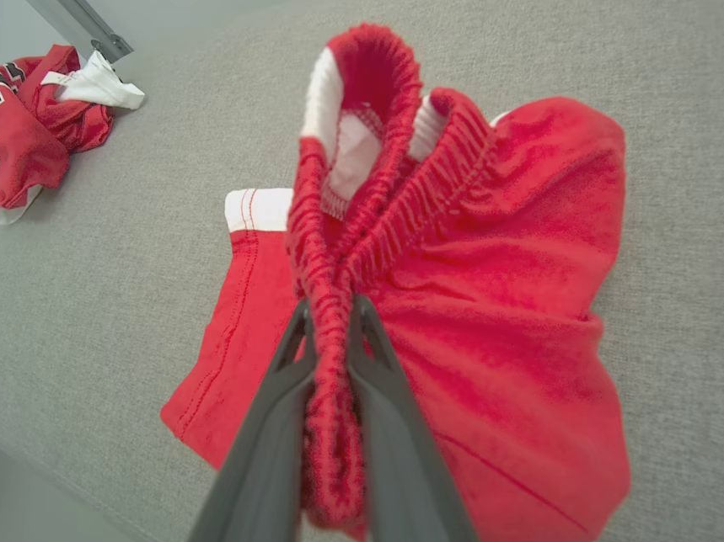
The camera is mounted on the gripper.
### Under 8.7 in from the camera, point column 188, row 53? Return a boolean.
False

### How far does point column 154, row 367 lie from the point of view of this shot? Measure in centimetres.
26.2 cm

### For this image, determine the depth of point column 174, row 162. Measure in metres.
0.344 m

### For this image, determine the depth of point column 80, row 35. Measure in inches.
34.2 in

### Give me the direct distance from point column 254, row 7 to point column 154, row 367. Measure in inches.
32.2 in

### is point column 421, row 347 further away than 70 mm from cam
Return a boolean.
True

